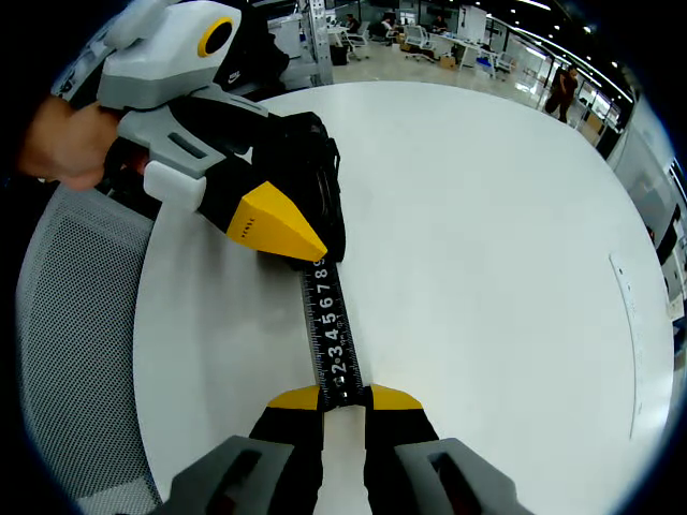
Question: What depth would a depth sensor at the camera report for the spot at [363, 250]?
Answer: About 0.162 meters.

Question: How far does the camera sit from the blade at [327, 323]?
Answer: About 0.118 meters.

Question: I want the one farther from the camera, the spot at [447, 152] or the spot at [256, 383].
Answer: The spot at [447, 152].

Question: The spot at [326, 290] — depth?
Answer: About 0.126 meters.

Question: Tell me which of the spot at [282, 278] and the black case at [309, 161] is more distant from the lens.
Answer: The spot at [282, 278].

